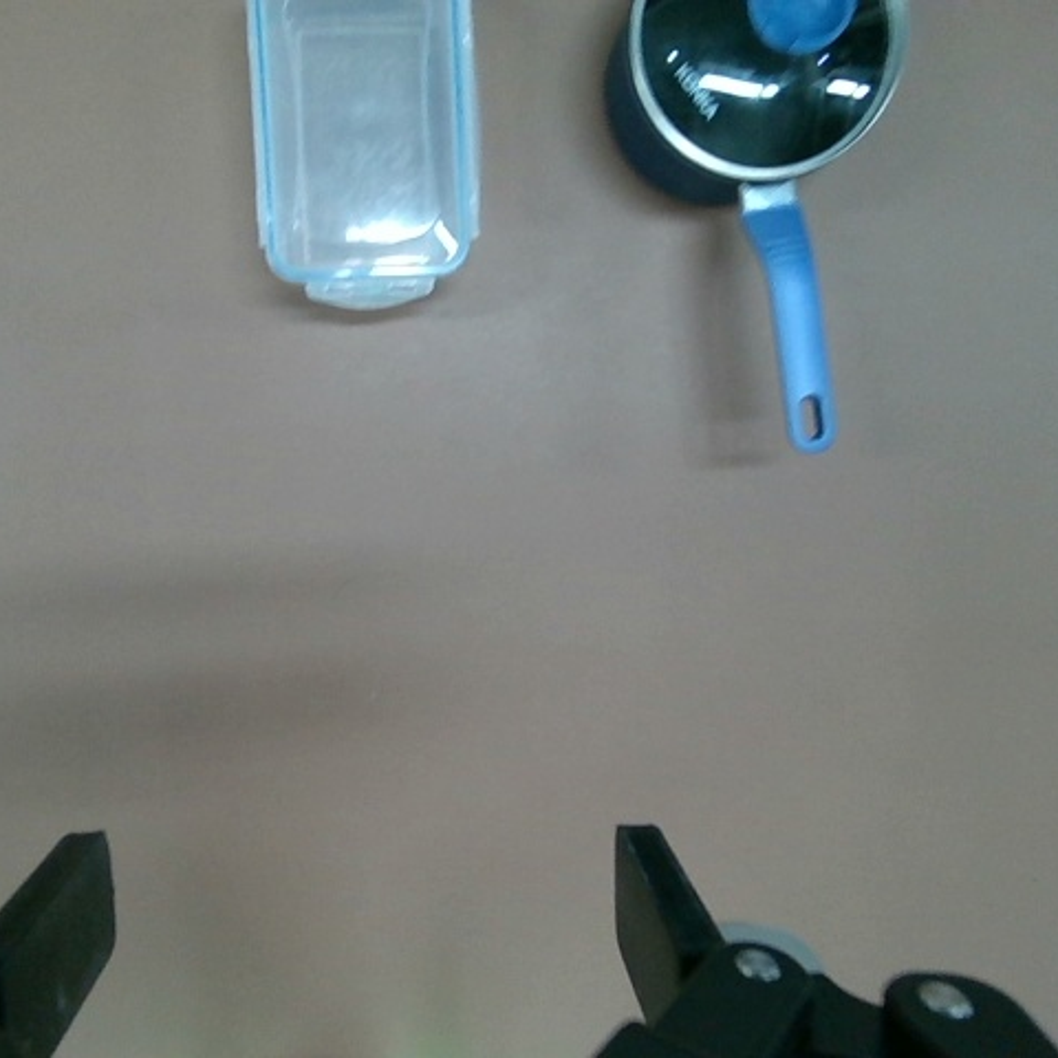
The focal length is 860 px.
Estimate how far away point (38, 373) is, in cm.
61.1
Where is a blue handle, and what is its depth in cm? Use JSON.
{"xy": [772, 210], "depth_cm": 54.1}
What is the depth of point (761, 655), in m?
0.654
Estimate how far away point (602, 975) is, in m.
0.683
